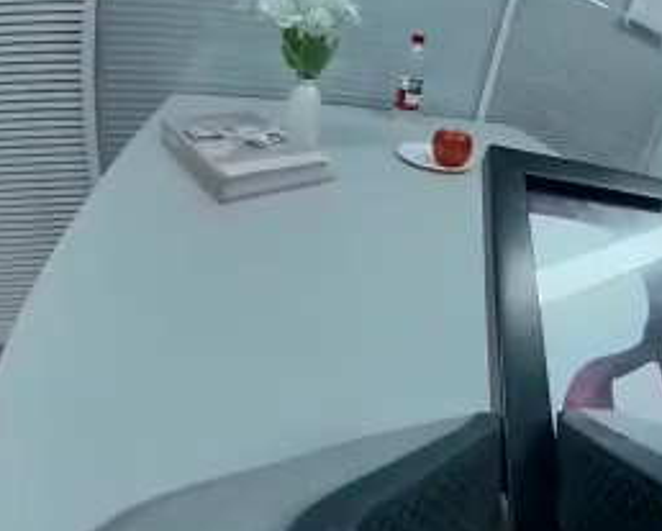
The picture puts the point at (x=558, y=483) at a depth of 91 mm.
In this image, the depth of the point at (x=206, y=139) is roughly 619 mm.
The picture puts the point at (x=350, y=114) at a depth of 993 mm.
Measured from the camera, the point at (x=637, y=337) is 102 mm away.
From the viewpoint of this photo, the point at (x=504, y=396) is 105 mm away.
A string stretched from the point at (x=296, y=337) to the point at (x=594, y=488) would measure 286 mm.
